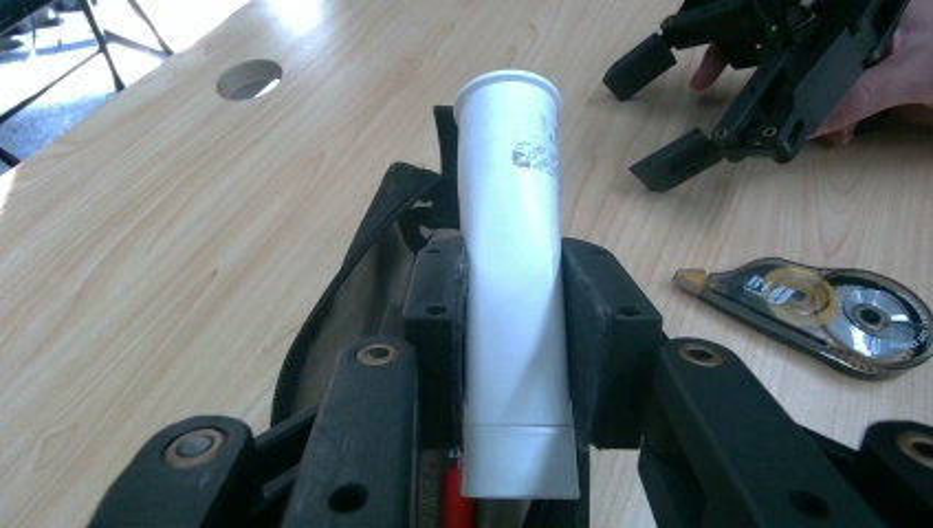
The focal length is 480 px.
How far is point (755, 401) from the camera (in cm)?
6.2
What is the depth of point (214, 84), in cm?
35.5
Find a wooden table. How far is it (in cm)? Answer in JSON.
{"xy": [141, 254], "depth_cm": 27.0}
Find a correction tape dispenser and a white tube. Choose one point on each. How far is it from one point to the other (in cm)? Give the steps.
Correction tape dispenser: at (821, 309), depth: about 20.7 cm
White tube: at (511, 273), depth: about 9.5 cm
Difference in the image plane: about 14.7 cm
Depth difference = 20.7 - 9.5 = 11.2 cm
Distance = sqrt(difference in the image plane^2 + depth difference^2) = sqrt(14.7^2 + 11.2^2) = 18.5 cm
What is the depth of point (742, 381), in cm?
6.6
